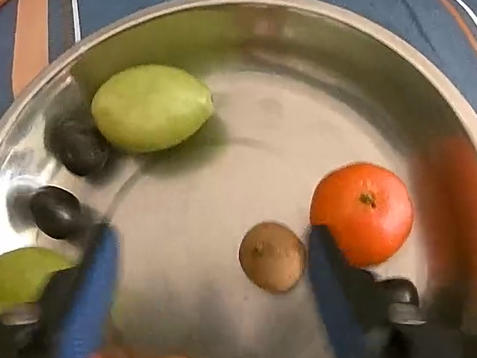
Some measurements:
1. Turning the picture 90 degrees anticlockwise into portrait, which half would hold the green fruit near column 147, row 108, the bottom or top?
a) bottom b) top
a)
2. Which border of the frame, left or right, lies furthest from the steel bowl near column 314, row 89?
a) left b) right
a)
